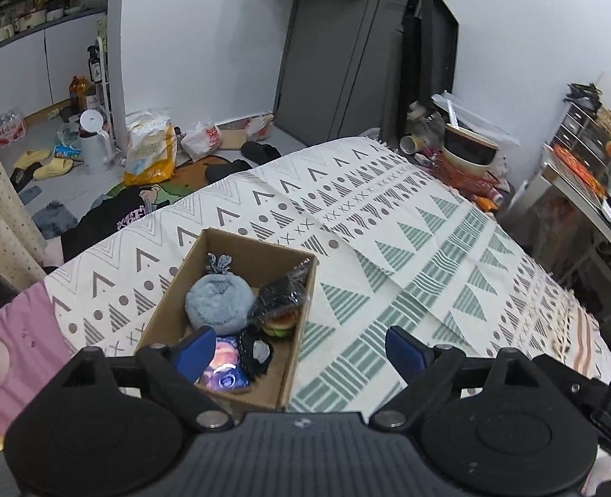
Query: From the camera, how far is the patterned bed cover located at (386, 247)?
Result: 53.0 centimetres
Query: Going by depth from the camera, is the box located at (174, 292) the nearer one relative to the point at (306, 77)? Write 1 for yes and 0 for no.
Result: 1
Query: As seen in the photo, which lies farther from the camera: the point at (349, 98) or the point at (168, 129)?
Result: the point at (349, 98)
